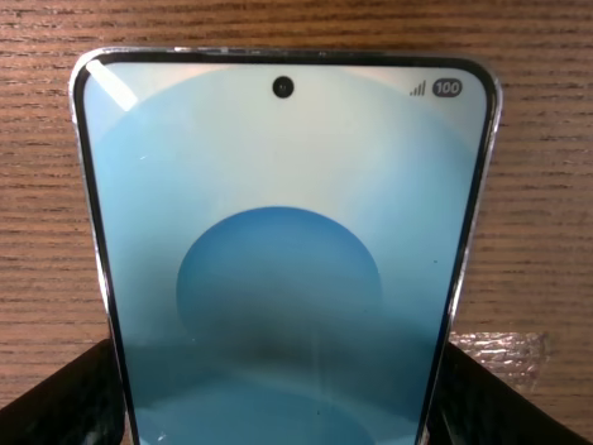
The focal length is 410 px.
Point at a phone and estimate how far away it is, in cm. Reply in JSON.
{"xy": [283, 164], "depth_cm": 6.8}
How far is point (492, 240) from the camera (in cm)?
8.7
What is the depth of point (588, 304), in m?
0.093
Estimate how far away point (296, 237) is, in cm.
7.2
